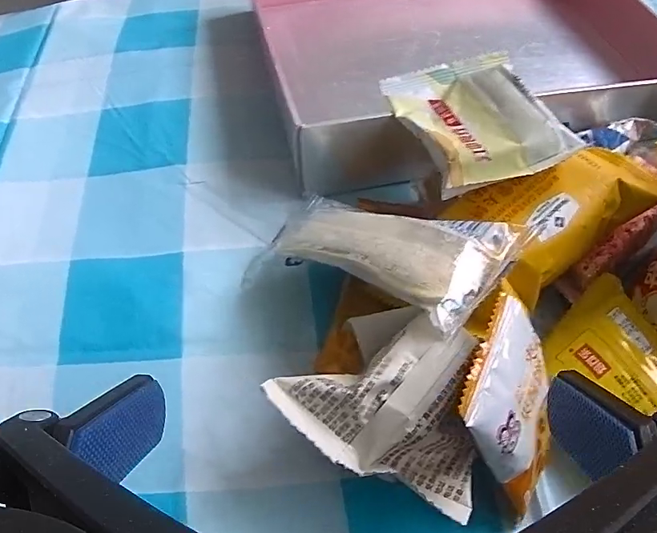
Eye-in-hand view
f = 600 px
**What distance is point x=294, y=442 from the camera at?**
21.3 cm

**Is point x=135, y=362 farther from the camera than point x=427, y=9?**
nope

**which of point x=129, y=506 and point x=503, y=417 does the camera see from farther away**
point x=503, y=417

**closer one? point x=386, y=503 / point x=457, y=518**
point x=457, y=518

**Please estimate how far point x=129, y=506 lies from point x=503, y=417.**
12.2 cm

